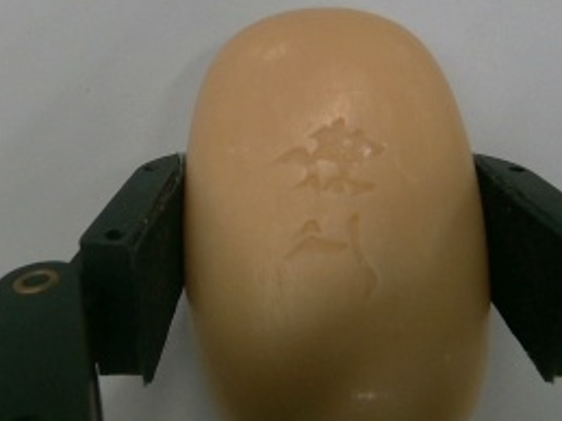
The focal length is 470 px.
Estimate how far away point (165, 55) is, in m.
0.12
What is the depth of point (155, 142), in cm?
11.7
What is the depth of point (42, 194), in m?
0.11
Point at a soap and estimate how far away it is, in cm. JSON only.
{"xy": [337, 263], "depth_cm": 6.8}
